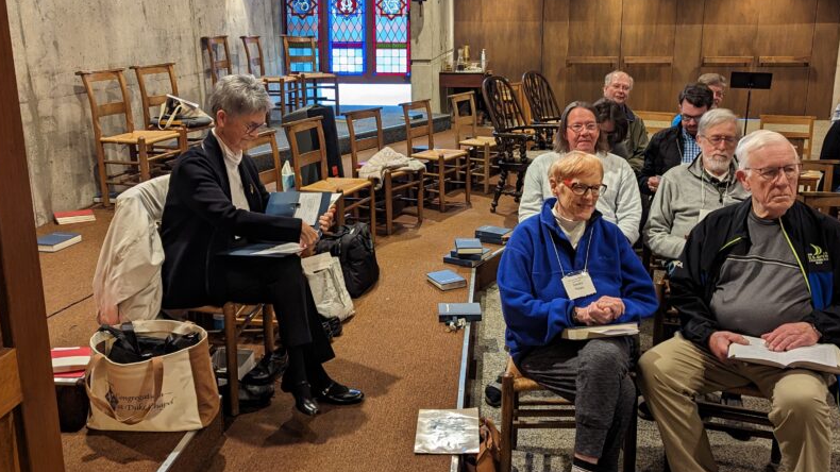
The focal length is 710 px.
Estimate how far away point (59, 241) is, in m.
4.54
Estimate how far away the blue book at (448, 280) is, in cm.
418.8
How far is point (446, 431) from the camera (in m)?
2.62
